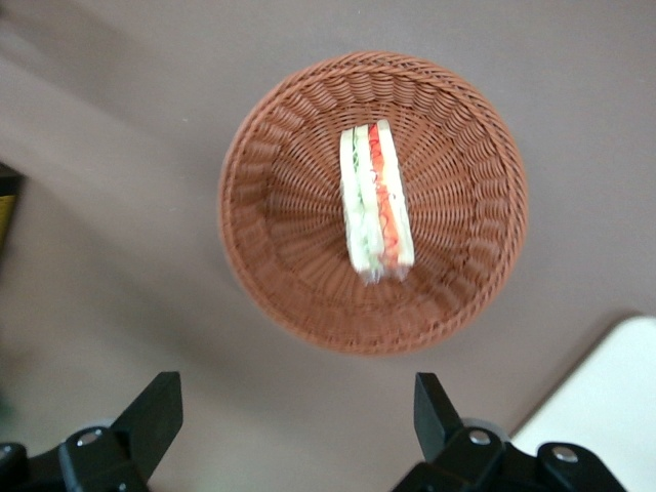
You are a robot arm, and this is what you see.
Query: How much approach distance remains between the fingertips and the round reddish-brown basket at 268,276? Round it.
Result: 11 inches
Query: Is the robot's tool lined up with the sandwich at 376,200, allowing 1.9 inches of error? (yes/no)
Result: no
Query: Report the distance the sandwich at 376,200 lies ahead of the fingertips along the gripper's heading. Round it.
Result: 7 inches
